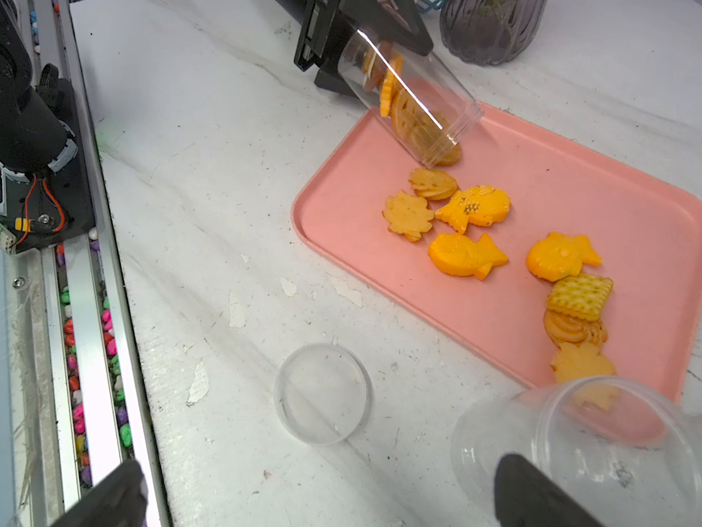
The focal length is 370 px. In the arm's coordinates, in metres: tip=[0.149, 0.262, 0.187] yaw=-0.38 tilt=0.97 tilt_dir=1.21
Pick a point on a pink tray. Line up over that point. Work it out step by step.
Pink tray: pixel (577, 192)
Spot straight below the gripper: (329, 484)
Error right in the image: about 0.226 m
Error up in the image: about 0.216 m
Image right, in the arm's axes = (cos(yaw), sin(yaw)) = (cos(-0.38), sin(-0.38)) = (0.929, -0.371)
Image up, in the arm's axes = (-sin(yaw), cos(yaw)) = (0.371, 0.929)
Move = error right * image right + error up * image up = 0.226 * (0.929, -0.371) + 0.216 * (0.371, 0.929) = (0.290, 0.117) m
New position = tip + move = (0.149, 0.262) + (0.290, 0.117) = (0.439, 0.379) m
Distance to move = sqrt(0.290^2 + 0.117^2) = 0.313 m
Already lined up (within 0.02 m)? 0.313 >= 0.02, so no
